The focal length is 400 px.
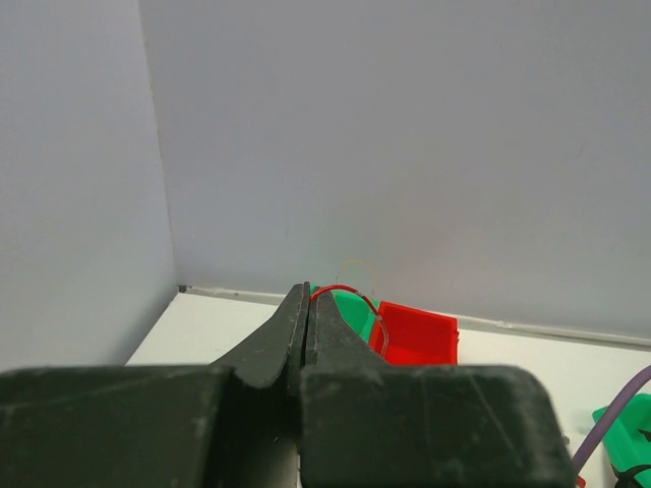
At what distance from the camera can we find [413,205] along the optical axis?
651 millimetres

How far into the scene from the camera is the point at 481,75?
21.50 inches

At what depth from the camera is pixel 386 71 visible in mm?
556

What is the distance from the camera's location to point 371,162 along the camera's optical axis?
2.048 ft

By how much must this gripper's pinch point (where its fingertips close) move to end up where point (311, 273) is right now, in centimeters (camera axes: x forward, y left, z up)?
(58.8, 2.5, -2.9)

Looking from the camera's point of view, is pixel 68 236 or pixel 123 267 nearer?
pixel 68 236

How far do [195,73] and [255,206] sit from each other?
223 mm

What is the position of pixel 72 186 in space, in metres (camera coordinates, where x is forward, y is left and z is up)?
(0.457, 0.297, 0.073)

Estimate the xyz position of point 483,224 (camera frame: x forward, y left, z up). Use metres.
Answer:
(0.654, -0.256, 0.042)

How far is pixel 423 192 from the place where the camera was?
2.096 feet

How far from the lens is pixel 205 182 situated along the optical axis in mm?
670

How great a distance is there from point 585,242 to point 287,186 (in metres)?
0.50

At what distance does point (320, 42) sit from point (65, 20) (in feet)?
0.98

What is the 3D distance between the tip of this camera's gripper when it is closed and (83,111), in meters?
0.45

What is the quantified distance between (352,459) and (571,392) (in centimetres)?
69.6

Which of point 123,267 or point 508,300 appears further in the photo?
point 508,300

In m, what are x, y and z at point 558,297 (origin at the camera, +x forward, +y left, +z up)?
(0.705, -0.412, -0.085)

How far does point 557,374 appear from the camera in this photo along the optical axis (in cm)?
62.2

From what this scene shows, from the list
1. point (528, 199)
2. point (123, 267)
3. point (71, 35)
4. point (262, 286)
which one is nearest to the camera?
point (71, 35)

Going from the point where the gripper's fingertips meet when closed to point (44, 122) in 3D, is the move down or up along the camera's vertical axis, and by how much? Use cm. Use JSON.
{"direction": "up", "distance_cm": 14.7}

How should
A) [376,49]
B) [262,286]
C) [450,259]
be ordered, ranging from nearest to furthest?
[376,49] < [450,259] < [262,286]

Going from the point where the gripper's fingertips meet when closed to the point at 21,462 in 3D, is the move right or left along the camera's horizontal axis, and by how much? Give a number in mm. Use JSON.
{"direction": "left", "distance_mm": 17}

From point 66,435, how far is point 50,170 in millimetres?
487

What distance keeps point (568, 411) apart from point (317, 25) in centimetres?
64.1

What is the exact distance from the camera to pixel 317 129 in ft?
1.99

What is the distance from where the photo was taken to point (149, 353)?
59.4cm

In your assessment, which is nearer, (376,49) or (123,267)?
(376,49)
